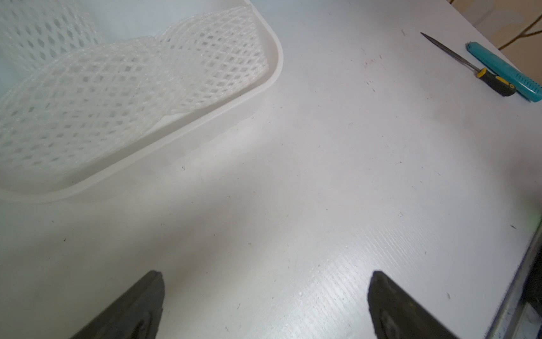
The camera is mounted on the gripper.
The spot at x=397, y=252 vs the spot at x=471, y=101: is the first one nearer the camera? yep
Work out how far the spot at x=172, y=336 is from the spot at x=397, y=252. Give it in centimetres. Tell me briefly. About 23.0 centimeters, straight-line.
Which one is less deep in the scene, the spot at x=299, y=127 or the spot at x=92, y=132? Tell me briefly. Looks like the spot at x=92, y=132.
